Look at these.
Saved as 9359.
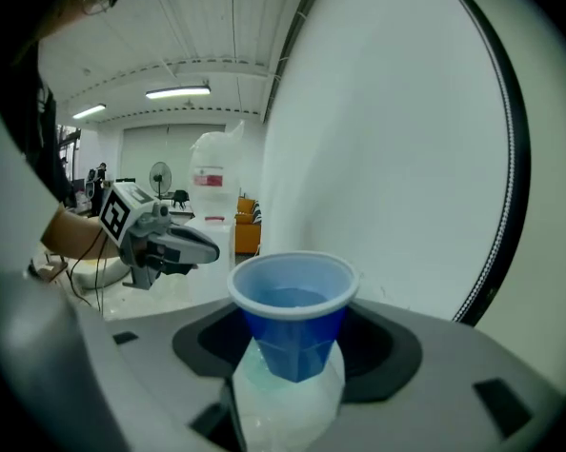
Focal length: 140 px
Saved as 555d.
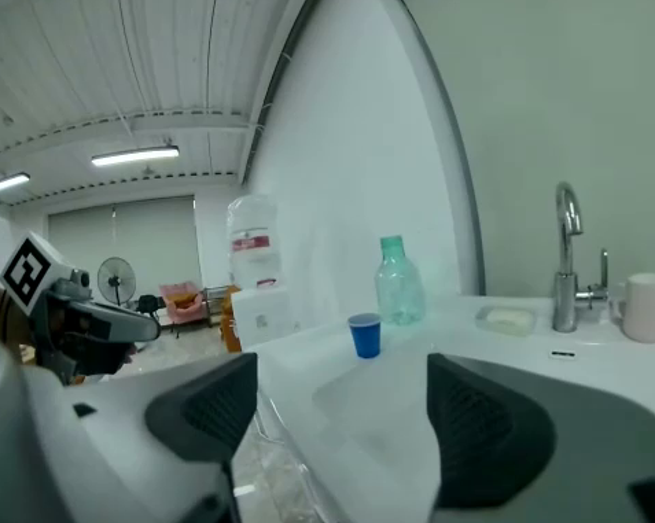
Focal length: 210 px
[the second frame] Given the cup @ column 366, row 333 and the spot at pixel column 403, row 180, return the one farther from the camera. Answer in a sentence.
In terms of distance to the camera, between the cup @ column 366, row 333 and the spot at pixel column 403, row 180 the larger belongs to the spot at pixel column 403, row 180.

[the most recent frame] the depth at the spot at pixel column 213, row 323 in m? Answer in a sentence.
The camera depth at the spot at pixel column 213, row 323 is 3.518 m.

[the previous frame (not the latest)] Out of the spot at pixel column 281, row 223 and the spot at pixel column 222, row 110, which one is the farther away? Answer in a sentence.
Out of the spot at pixel column 281, row 223 and the spot at pixel column 222, row 110, the one further from the camera is the spot at pixel column 222, row 110.

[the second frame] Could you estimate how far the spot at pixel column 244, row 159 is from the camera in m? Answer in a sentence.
The spot at pixel column 244, row 159 sits 3.208 m from the camera.

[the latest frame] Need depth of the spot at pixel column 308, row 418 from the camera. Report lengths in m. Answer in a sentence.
The estimated depth of the spot at pixel column 308, row 418 from the camera is 0.226 m.

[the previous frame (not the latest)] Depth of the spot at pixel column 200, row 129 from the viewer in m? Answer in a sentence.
Measured from the camera, the spot at pixel column 200, row 129 is 3.315 m away.

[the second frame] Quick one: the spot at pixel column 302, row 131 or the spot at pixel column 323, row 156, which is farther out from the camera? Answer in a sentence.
Comparing how far the spot at pixel column 323, row 156 and the spot at pixel column 302, row 131 are from the camera, the farther is the spot at pixel column 302, row 131.

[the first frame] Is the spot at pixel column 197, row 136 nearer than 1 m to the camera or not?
no

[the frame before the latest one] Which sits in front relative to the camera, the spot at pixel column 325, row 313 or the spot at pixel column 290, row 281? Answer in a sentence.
Of the spot at pixel column 325, row 313 and the spot at pixel column 290, row 281, the camera is closer to the spot at pixel column 325, row 313.

